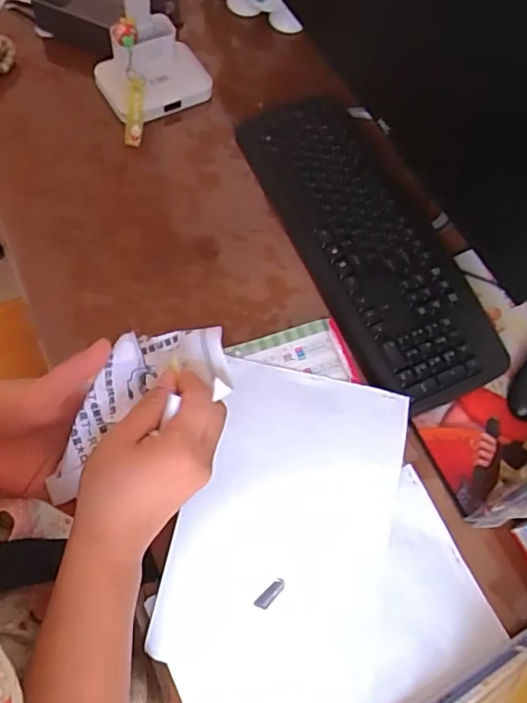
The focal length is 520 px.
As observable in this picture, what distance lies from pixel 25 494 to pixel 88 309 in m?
0.285

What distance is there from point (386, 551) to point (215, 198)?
468mm

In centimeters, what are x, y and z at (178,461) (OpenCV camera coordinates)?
(-5.0, 6.5, 30.7)

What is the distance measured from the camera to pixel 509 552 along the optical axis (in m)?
0.548

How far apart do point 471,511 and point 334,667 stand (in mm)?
209

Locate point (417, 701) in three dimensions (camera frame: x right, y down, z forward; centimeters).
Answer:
(14.0, 31.7, 46.9)

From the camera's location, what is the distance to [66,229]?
63.3cm

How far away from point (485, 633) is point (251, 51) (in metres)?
0.865

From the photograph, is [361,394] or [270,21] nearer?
[361,394]

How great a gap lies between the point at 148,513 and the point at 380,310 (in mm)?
384

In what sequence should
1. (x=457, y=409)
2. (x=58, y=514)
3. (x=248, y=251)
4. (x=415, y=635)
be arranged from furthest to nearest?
(x=248, y=251) > (x=457, y=409) > (x=415, y=635) > (x=58, y=514)

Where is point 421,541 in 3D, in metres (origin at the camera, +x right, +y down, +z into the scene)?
(0.162, 0.195, 0.531)

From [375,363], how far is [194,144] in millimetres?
385

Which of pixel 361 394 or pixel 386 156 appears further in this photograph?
pixel 386 156

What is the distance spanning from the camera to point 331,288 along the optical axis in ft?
2.027

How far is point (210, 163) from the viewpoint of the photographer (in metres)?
0.689

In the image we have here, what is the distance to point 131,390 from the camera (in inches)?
14.15

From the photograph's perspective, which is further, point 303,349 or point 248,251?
point 248,251

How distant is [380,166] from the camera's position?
66.7 centimetres

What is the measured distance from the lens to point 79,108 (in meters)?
0.708

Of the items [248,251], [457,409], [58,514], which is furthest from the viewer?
[248,251]

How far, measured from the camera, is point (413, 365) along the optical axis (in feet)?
1.891

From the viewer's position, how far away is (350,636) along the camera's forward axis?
0.492m
